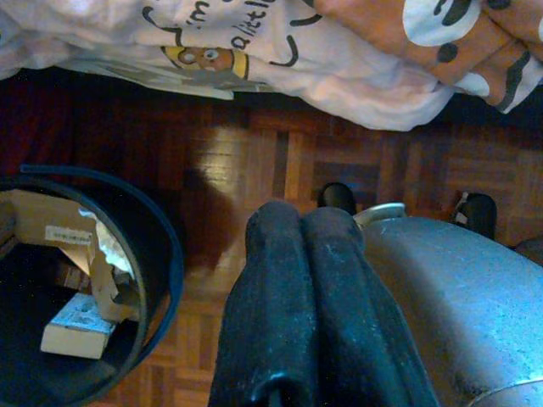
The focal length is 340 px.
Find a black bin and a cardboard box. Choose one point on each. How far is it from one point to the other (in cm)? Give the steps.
Black bin: at (36, 377), depth ≈ 45.8 cm
Cardboard box: at (78, 332), depth ≈ 48.3 cm
Difference across the image ≈ 6.6 cm
Depth difference = 48.3 - 45.8 = 2.5 cm
Total distance = √(difference across the image² + depth difference²) = √(6.6² + 2.5²) = 7.1 cm
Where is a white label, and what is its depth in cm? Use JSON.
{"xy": [57, 233], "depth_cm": 51.1}
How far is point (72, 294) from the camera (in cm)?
58.5
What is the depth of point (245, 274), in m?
0.07
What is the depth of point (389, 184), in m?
0.63
